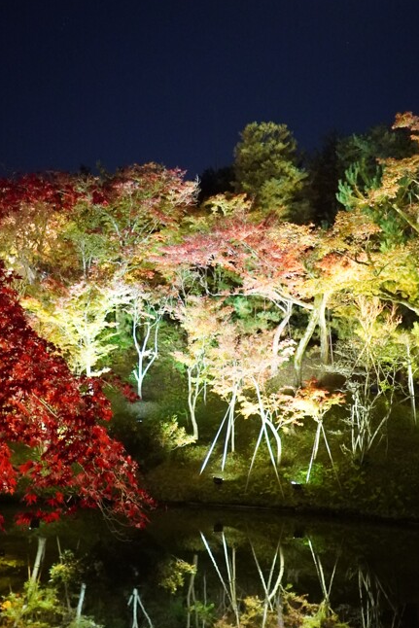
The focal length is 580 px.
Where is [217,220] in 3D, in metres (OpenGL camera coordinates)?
(0.23, 2.82, -17.15)

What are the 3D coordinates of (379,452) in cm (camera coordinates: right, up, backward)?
(378, -305, -1356)

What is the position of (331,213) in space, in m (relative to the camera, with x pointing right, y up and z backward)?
(4.93, 4.12, -23.52)

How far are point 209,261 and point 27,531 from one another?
779 cm

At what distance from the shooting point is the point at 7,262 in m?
13.7

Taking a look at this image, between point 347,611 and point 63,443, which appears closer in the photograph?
point 63,443

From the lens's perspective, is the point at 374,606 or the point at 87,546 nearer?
the point at 374,606

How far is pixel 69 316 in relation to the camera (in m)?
13.2

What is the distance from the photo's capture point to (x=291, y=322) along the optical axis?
19.3m

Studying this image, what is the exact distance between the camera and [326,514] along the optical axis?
40.3 ft

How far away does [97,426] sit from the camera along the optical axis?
690cm

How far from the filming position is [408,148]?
2266 centimetres

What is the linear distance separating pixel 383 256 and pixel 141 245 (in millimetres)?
5703

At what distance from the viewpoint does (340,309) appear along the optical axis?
587 inches

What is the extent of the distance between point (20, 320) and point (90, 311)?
6.56 m

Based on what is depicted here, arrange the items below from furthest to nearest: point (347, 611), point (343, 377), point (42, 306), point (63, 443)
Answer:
point (343, 377) > point (42, 306) > point (347, 611) > point (63, 443)

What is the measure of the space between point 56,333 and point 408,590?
8647 mm

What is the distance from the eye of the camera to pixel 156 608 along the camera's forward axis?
775 cm

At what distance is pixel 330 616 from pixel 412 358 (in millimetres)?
7234

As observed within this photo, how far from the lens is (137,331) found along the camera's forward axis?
69.3 feet

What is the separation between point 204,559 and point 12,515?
4.52 meters

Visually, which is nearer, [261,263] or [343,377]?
[261,263]

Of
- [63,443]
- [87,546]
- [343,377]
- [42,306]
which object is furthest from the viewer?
[343,377]
